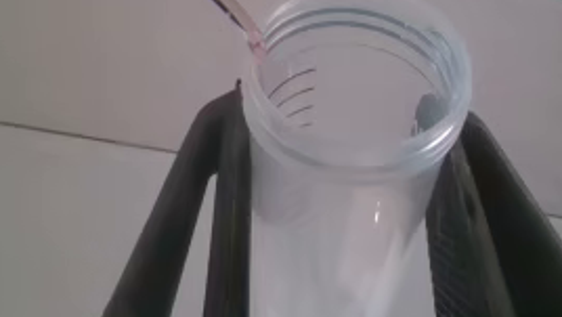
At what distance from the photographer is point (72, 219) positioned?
1.017 meters

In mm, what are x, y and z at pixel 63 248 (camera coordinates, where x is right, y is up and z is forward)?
(-319, -132, 1001)

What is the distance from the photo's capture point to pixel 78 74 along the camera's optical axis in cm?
107.4

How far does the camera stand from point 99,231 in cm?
102.3

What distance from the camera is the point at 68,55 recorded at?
3.514 ft

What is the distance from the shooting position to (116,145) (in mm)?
1072

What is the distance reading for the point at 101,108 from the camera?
1081 mm

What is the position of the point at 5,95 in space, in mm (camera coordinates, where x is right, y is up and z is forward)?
(-426, 97, 1047)

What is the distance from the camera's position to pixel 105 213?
103.5 cm

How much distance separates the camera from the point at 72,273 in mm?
992

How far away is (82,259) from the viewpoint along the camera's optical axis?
100.3cm
